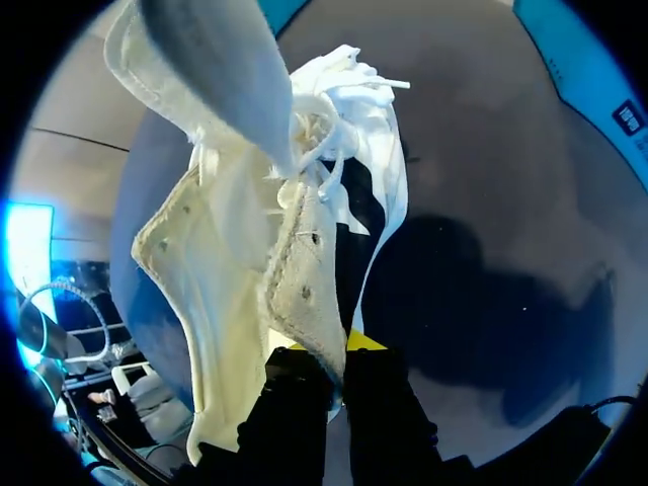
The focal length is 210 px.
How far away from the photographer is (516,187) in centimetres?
12.3

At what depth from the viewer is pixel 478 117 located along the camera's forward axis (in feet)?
0.43

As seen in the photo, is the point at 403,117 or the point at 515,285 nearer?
the point at 515,285

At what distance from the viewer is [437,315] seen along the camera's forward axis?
14.4 centimetres

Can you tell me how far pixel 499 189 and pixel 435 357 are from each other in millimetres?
144

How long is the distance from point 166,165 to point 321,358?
39.7 centimetres

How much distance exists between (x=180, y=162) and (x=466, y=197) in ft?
1.22

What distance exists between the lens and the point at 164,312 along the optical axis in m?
0.26

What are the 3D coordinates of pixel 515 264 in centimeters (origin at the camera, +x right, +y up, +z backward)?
(14.0, -1.2, -12.4)

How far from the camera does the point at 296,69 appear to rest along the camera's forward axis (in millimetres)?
184

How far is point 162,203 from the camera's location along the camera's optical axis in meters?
0.26

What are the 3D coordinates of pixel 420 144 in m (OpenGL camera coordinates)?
(0.066, 0.085, -0.148)

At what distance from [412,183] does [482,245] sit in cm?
7.2

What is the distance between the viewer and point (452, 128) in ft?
0.46

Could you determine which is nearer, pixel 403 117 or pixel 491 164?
pixel 491 164

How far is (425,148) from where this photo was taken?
146mm

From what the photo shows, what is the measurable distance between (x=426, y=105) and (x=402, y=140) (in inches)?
1.80

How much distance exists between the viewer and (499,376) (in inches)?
4.82

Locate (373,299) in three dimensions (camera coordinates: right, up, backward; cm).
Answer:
(2.7, -3.8, -15.9)

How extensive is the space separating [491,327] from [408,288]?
0.264ft
